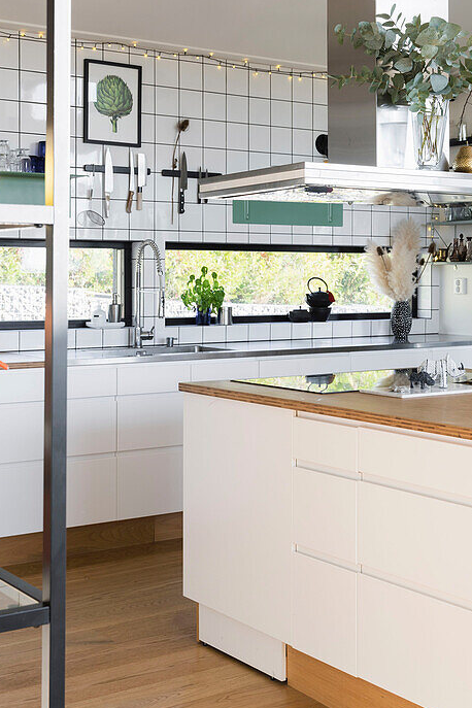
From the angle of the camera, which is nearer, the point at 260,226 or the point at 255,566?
the point at 255,566

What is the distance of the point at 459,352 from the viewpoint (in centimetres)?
544

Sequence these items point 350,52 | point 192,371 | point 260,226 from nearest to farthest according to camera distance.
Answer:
1. point 350,52
2. point 192,371
3. point 260,226

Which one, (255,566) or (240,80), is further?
(240,80)

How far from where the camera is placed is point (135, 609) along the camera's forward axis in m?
3.66

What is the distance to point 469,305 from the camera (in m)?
5.80

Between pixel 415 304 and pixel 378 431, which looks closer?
pixel 378 431

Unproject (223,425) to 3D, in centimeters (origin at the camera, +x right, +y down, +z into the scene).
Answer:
(-4, 24, 319)

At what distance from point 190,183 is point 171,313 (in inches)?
27.6

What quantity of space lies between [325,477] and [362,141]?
1082mm

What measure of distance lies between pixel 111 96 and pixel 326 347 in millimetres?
1705

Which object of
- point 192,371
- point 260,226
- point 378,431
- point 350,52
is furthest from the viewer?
point 260,226

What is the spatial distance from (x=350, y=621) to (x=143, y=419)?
73.1 inches

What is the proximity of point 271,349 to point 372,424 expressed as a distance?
2.16 metres

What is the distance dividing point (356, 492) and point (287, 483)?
0.99 ft

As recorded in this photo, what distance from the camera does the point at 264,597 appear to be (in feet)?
9.93

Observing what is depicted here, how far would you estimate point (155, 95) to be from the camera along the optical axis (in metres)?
4.88

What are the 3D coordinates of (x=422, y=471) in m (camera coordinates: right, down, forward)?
(0.48, 0.30, 2.49)

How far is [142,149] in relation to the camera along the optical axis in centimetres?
486

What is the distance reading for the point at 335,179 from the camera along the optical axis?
107 inches

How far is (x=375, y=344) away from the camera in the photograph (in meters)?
5.30

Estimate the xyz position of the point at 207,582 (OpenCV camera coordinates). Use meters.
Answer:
(-0.10, 0.77, 3.28)

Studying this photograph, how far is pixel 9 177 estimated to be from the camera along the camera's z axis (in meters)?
4.29
